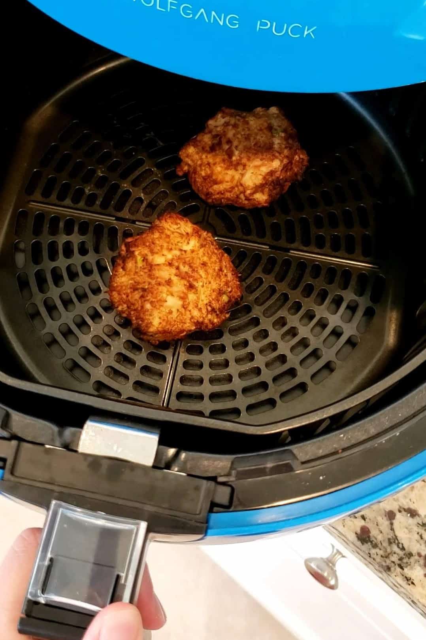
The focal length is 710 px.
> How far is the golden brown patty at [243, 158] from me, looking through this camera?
Somewhere near 47cm.
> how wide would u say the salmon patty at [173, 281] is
Around 8cm, I'd say.
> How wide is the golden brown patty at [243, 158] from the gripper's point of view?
8cm
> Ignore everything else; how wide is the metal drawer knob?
That'd be about 3cm.
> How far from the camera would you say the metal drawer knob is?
Depth: 51cm.
